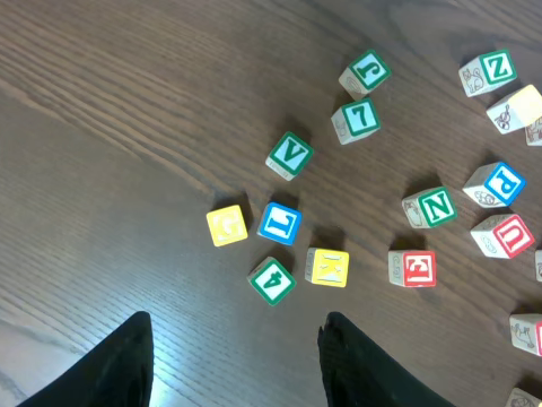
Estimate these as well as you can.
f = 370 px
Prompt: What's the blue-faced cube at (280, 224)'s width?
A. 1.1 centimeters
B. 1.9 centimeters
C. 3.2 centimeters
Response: C

